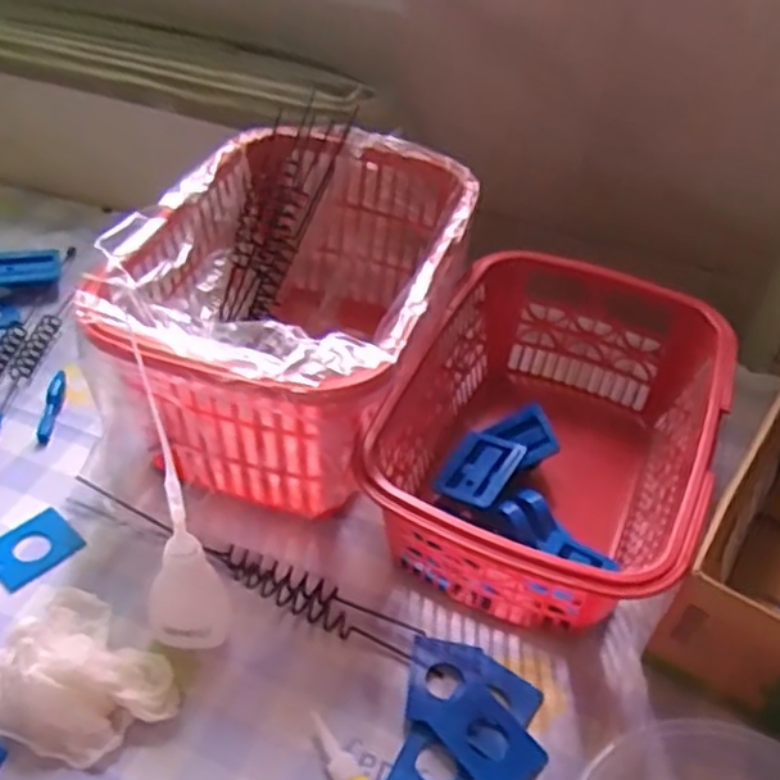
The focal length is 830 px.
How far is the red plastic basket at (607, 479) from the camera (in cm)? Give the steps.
Edges: (605, 268), (488, 614)
Real size ≈ 19.0 cm
Apparent size = √((605 - 488)² + (614 - 268)²) = 365 px
Depth = focal length · real size / apparent size = 830 · 19.0 / 365 = 43.2 cm
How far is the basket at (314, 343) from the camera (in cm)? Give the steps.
Edges: (358, 128), (181, 479)
Real size ≈ 21.7 cm
Apparent size = √((358 - 181)² + (479 - 128)²) = 393 px
Depth = focal length · real size / apparent size = 830 · 21.7 / 393 = 45.8 cm
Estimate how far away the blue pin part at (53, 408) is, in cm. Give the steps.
Edges: (62, 370), (42, 446)
Real size ≈ 4.6 cm
Apparent size = √((62 - 42)² + (446 - 370)²) = 79 px
Depth = focal length · real size / apparent size = 830 · 4.6 / 79 = 48.3 cm
